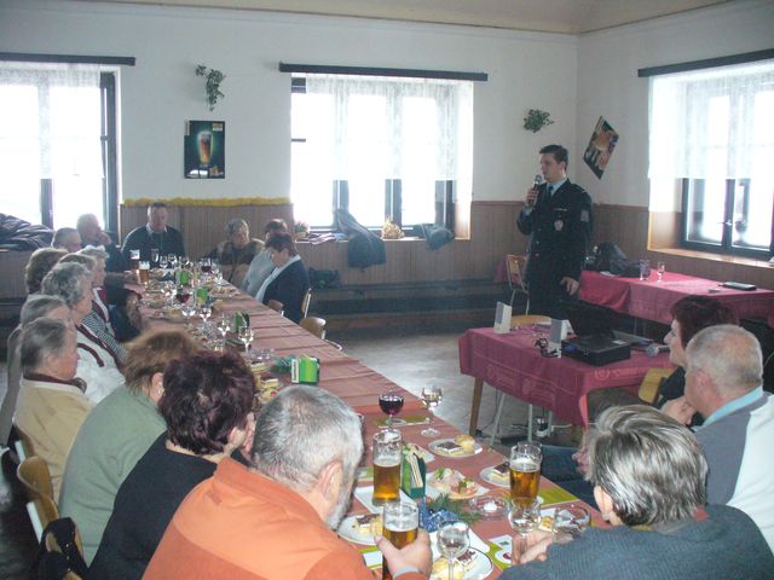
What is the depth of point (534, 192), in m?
5.335
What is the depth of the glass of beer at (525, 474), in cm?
222.1
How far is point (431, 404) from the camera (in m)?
2.897
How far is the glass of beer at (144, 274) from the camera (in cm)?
627.4
